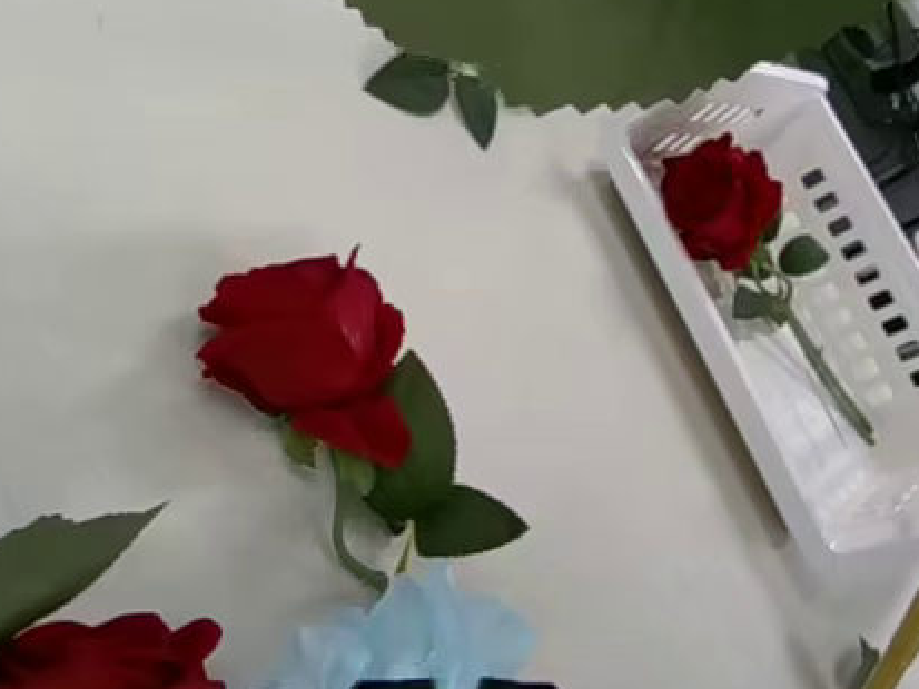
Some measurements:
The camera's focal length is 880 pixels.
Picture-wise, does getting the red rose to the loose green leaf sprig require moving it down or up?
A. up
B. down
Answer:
A. up
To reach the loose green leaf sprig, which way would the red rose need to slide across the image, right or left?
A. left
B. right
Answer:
A. left
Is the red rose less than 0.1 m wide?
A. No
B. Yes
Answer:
B. Yes
